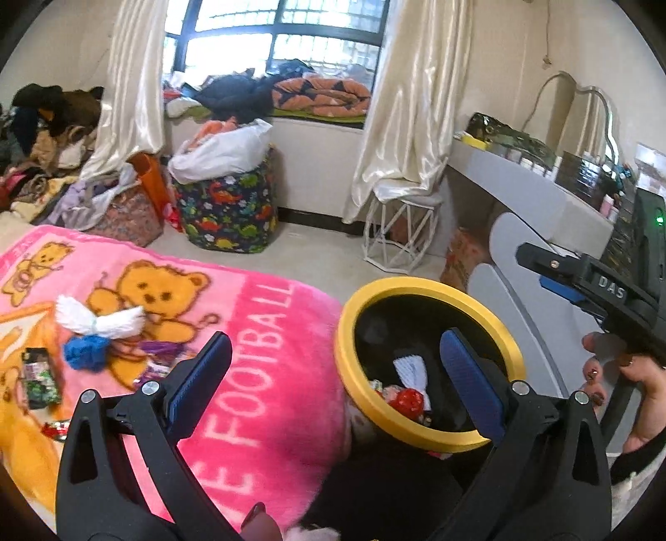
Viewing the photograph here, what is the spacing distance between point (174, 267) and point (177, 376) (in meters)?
0.345

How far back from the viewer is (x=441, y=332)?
40.9 centimetres

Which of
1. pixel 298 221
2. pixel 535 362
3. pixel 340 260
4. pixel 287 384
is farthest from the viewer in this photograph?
pixel 298 221

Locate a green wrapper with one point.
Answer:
(40, 377)

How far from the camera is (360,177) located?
1232mm

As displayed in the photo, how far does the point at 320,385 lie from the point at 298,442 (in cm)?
7.4

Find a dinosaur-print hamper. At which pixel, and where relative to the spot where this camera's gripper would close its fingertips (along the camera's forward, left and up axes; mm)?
(227, 207), offset (922, 466, 286)

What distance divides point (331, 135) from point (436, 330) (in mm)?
1190

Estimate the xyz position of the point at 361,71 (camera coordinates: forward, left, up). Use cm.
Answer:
(119.8, -17.1, 114.1)

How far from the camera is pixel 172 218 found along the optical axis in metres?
1.356

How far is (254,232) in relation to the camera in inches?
47.29

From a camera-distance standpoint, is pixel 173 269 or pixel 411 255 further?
pixel 411 255

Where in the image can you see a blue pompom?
(85,352)

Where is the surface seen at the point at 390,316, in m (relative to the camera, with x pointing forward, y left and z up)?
(0.398, -0.092, -0.083)

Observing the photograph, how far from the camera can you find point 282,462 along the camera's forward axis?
6.89 inches

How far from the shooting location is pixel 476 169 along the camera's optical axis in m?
0.882

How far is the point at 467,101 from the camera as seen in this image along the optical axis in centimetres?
107.5

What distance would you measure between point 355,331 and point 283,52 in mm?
2257

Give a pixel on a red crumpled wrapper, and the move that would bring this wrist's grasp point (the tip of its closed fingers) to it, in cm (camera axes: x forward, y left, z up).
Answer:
(410, 402), offset (25.1, -13.4, -20.2)

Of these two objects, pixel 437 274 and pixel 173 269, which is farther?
pixel 437 274

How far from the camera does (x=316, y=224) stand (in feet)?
5.174
